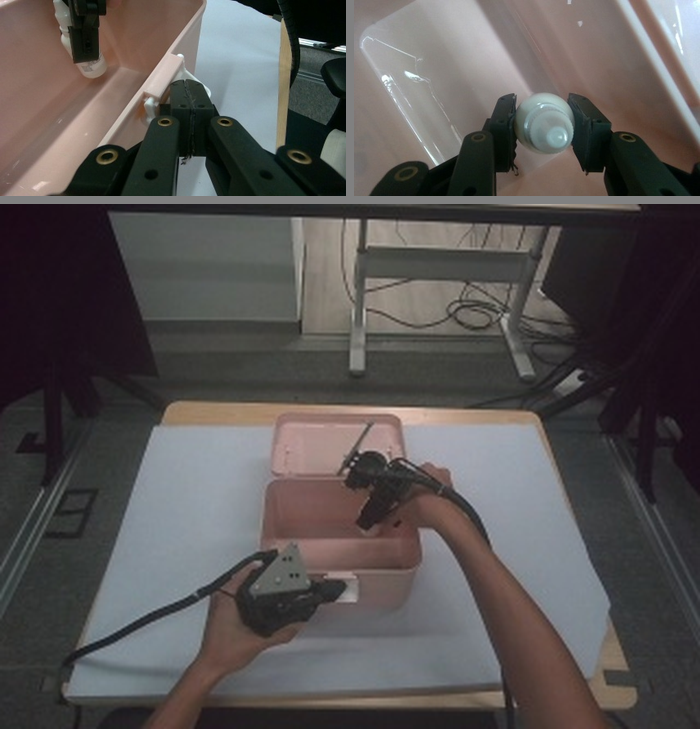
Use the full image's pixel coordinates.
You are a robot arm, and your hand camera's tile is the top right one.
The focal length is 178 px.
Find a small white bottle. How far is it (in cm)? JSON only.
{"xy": [546, 126], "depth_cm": 7.8}
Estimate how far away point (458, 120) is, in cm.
17.6
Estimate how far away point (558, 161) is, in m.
0.17
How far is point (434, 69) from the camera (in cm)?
17.3
